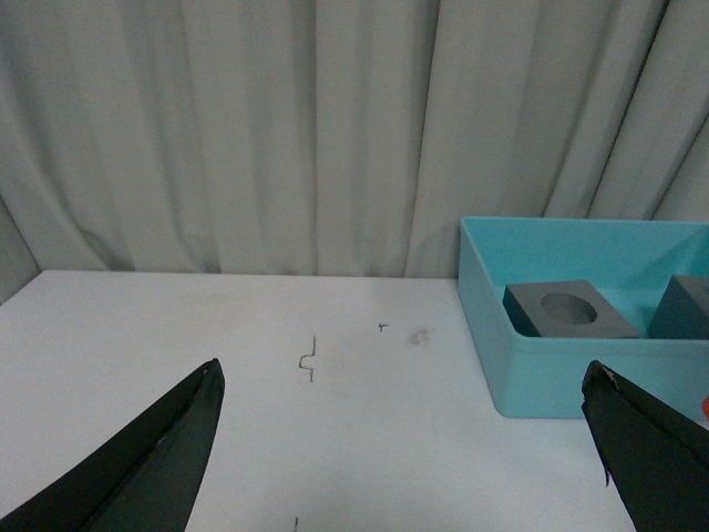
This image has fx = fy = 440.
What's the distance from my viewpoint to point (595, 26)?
Approx. 43.7 centimetres.
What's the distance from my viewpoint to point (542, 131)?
Approx. 49.8 centimetres.
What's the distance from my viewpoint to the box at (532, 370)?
Approx. 36.9 centimetres.
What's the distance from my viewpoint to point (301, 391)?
Approx. 43.6 centimetres.
